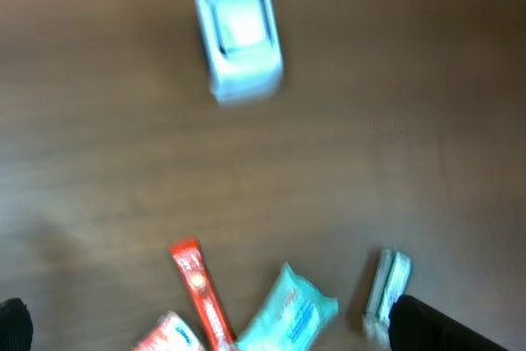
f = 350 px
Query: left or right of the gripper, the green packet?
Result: right
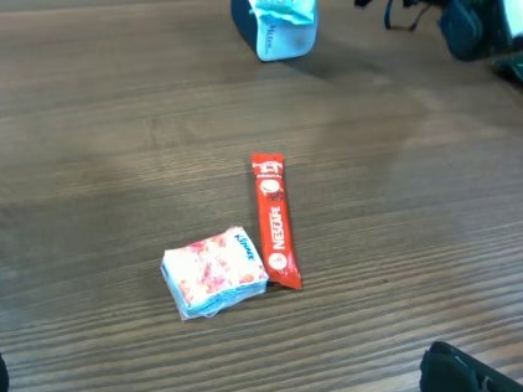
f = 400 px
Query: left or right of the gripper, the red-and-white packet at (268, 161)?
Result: right
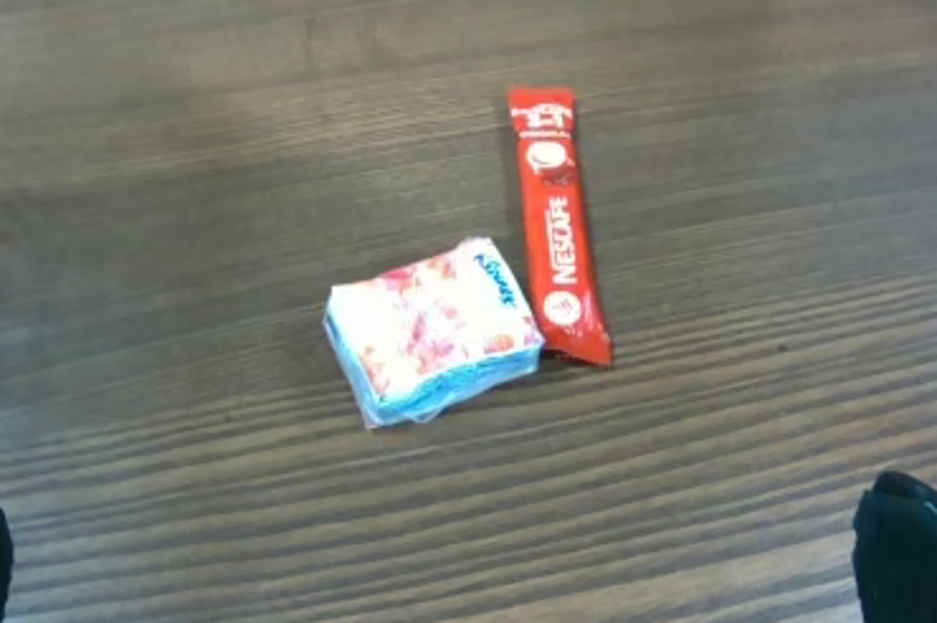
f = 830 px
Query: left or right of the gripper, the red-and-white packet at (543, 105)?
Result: right
